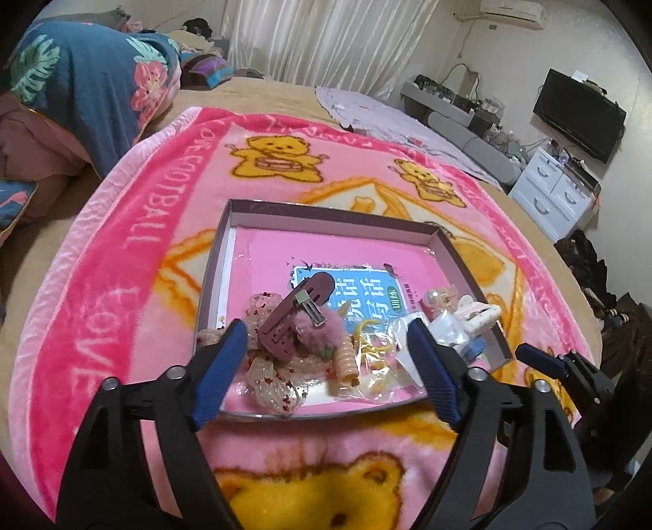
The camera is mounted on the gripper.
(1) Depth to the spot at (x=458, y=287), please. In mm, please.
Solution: About 305 millimetres.
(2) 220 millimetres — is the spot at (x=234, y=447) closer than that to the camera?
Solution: Yes.
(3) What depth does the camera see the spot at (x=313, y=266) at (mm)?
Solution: About 277 millimetres.
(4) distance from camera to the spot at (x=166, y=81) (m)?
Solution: About 0.316 metres.
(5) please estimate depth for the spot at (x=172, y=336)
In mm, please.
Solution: About 178 millimetres.
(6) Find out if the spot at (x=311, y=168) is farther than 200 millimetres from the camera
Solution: Yes.
